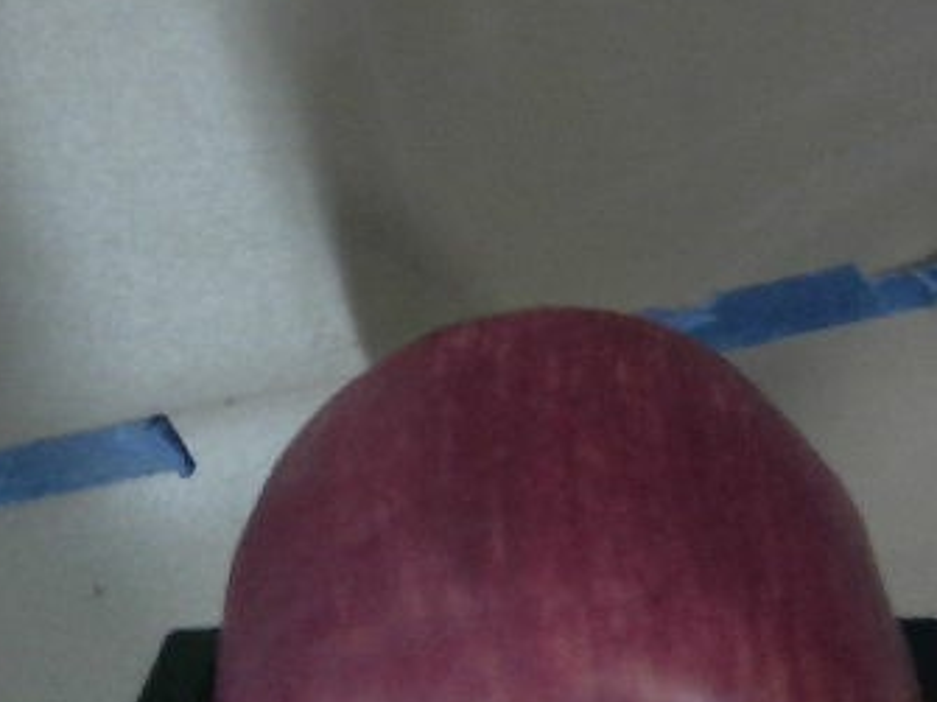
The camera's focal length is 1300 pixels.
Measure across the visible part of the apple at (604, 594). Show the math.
Physical size ≈ 6.9 cm
Edge pixels: (227, 594), (885, 594)
Size in the image = 885 − 227 = 658 px
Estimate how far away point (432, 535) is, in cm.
12.6
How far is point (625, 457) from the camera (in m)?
0.130
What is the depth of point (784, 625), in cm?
12.1
